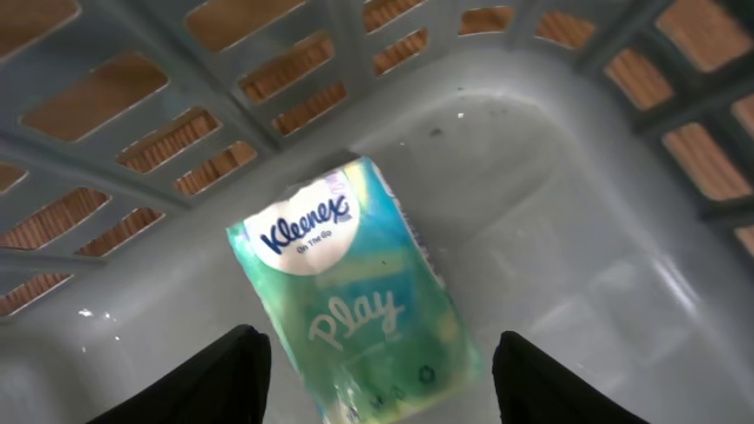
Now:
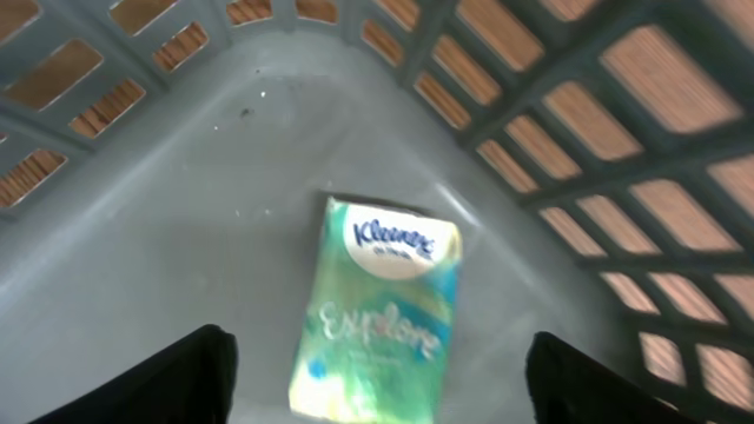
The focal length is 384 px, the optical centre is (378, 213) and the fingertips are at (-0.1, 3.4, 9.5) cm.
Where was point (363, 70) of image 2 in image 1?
[589, 106]
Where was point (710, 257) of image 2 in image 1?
out of view
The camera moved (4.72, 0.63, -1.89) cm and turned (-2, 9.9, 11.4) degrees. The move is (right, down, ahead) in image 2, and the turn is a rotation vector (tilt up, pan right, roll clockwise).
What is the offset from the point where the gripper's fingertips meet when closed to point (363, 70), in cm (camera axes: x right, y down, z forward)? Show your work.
Match in image 1: (589, 106)
Lens distortion: small
With the camera's turn undone = (589, 106) rotated by (2, -9.9, -11.4) degrees = (487, 68)
Parallax in x = 487 - 363 = 124 px
Pixels from centre = 487 - 378 = 109 px
Depth = (focal length * move right - pixels from centre * move ahead) / parallax = (384 * 4.72 - 109 * (-1.89)) / 124 = (1812.48 - (-206.01)) / 124 = 2018.49 / 124 = 16.3 cm
Right of the camera = (x - centre x) * depth / focal length = (363 - 378) * 16.3 / 384 = -0.6 cm
Down from the camera = (y - centre y) * depth / focal length = (70 - 213) * 16.3 / 384 = -6.1 cm
From the fingertips = (right, down, depth) - fingertips = (-0.6, -6.1, 16.3) - (-0.1, 3.4, 9.5) = (-0.5, -9.5, 6.8) cm
Would closing now pinch that exact spot? no
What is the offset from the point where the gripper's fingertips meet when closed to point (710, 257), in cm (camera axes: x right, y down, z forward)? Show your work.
Match in image 1: out of view, so can't triangulate
Depth by eye ≈ 10.2 cm
Right of the camera = (x - centre x) * depth / focal length = (710 - 378) * 10.2 / 384 = 8.8 cm
Down from the camera = (y - centre y) * depth / focal length = (257 - 213) * 10.2 / 384 = 1.2 cm
From the fingertips = (right, down, depth) - fingertips = (8.8, 1.2, 10.2) - (-0.1, 3.4, 9.5) = (8.9, -2.2, 0.7) cm
Would closing now pinch that exact spot? no
